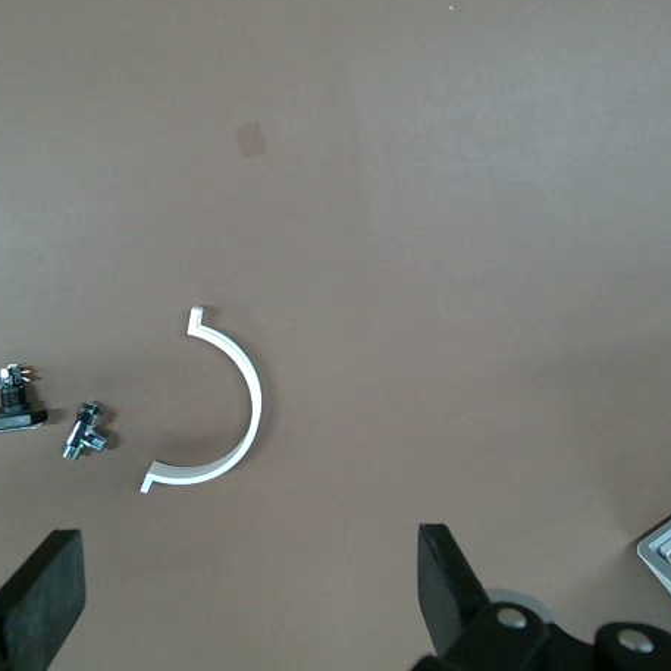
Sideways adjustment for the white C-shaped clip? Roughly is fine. Maybe 0.12 m to the left.
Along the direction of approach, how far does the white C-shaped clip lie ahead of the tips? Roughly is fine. I'd say 0.39 m.
